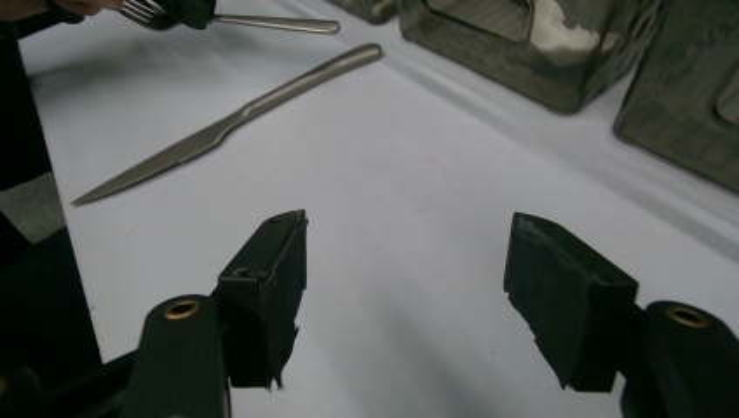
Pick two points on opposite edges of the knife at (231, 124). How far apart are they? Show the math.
True size ≈ 22.4 cm
Opposite edges: (89, 203), (378, 45)
Size in pixels = √((378 - 89)² + (203 - 45)²) = 329 px
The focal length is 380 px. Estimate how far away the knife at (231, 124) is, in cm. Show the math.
Distance = focal length × true size / size in pixels = 380 × 22.4 / 329 = 25.9 cm
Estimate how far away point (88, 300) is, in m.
0.19
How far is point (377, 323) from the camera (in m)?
0.16
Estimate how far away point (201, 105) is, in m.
0.28
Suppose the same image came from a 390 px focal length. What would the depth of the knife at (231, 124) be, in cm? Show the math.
Distance = focal length × true size / size in pixels = 390 × 22.4 / 329 = 26.6 cm
